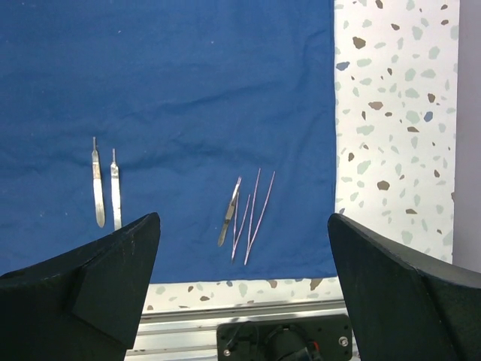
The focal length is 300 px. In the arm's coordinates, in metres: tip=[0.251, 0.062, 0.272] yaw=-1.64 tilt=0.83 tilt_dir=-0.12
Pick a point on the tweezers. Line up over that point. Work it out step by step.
Tweezers: pixel (231, 207)
Where the gripper would land: (234, 189)
Gap right in the picture ≈ -0.005 m
Gap up in the picture ≈ -0.024 m
Picture right, in the arm's axes = (cos(yaw), sin(yaw)) = (cos(-1.64), sin(-1.64)) = (-0.069, -0.998)
Picture up, in the arm's axes = (-sin(yaw), cos(yaw)) = (0.998, -0.069)
Move = gap right * picture right + gap up * picture up = -0.005 * (-0.069, -0.998) + (-0.024) * (0.998, -0.069) = (-0.024, 0.007) m
Goal = tip + move = (0.251, 0.062) + (-0.024, 0.007) = (0.227, 0.069) m
Distance to move = sqrt((-0.024)^2 + 0.007^2) = 0.025 m
Lined up before moving (within 0.02 m)? 0.025 >= 0.02, so no
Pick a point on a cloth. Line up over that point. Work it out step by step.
Cloth: pixel (206, 92)
Where the gripper would land: (234, 189)
Gap right in the picture ≈ -0.038 m
Gap up in the picture ≈ 0.128 m
Picture right, in the arm's axes = (cos(yaw), sin(yaw)) = (cos(-1.64), sin(-1.64)) = (-0.069, -0.998)
Picture up, in the arm's axes = (-sin(yaw), cos(yaw)) = (0.998, -0.069)
Move = gap right * picture right + gap up * picture up = -0.038 * (-0.069, -0.998) + 0.128 * (0.998, -0.069) = (0.130, 0.029) m
Goal = tip + move = (0.251, 0.062) + (0.130, 0.029) = (0.381, 0.091) m
Distance to move = sqrt(0.130^2 + 0.029^2) = 0.133 m
Lined up before moving (within 0.02 m)? 0.133 >= 0.02, so no
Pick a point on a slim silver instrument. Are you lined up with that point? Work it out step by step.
Slim silver instrument: pixel (95, 163)
Where the gripper would land: (234, 189)
Gap right in the picture ≈ -0.183 m
Gap up in the picture ≈ 0.033 m
Picture right, in the arm's axes = (cos(yaw), sin(yaw)) = (cos(-1.64), sin(-1.64)) = (-0.069, -0.998)
Picture up, in the arm's axes = (-sin(yaw), cos(yaw)) = (0.998, -0.069)
Move = gap right * picture right + gap up * picture up = -0.183 * (-0.069, -0.998) + 0.033 * (0.998, -0.069) = (0.046, 0.180) m
Goal = tip + move = (0.251, 0.062) + (0.046, 0.180) = (0.297, 0.242) m
Distance to move = sqrt(0.046^2 + 0.180^2) = 0.186 m
Lined up (within 0.02 m)? 0.186 >= 0.02, so no
